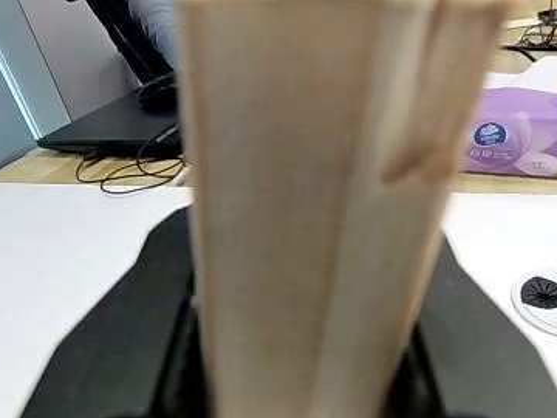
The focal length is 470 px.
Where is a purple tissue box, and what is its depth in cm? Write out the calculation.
Location: (519, 130)
Opposite edges: (513, 174), (521, 74)
Apparent size = sqrt((521 - 513)^2 + (174 - 74)^2) = 100 px
True size ≈ 9.4 cm
Distance from the camera = focal length * true size / apparent size = 470 * 9.4 / 100 = 44.2 cm
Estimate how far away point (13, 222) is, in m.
0.49
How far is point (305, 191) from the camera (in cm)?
5.1
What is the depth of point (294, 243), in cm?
5.4
